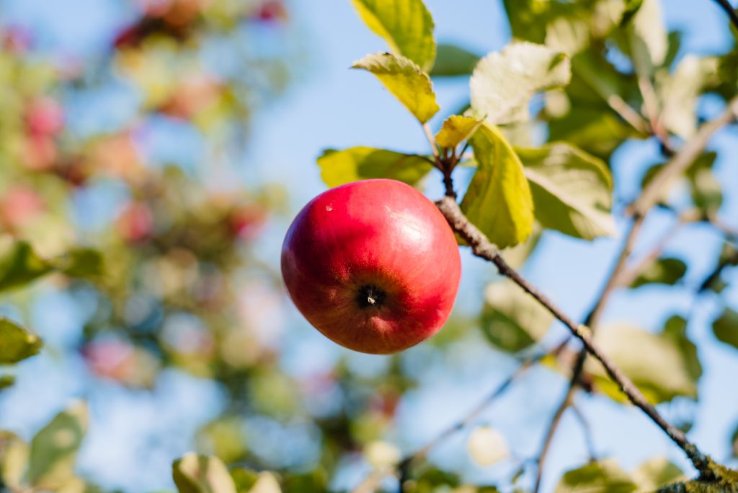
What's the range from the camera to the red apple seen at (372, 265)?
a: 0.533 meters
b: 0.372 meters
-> b
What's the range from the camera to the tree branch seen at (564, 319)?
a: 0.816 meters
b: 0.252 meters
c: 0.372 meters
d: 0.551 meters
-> c
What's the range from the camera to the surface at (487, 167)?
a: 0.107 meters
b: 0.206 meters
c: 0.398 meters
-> c
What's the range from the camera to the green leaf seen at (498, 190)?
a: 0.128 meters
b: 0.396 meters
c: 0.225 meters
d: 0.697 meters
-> b
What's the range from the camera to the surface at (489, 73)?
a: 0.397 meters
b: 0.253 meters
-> a
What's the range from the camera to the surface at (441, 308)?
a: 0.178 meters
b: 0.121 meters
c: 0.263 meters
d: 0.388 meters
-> d
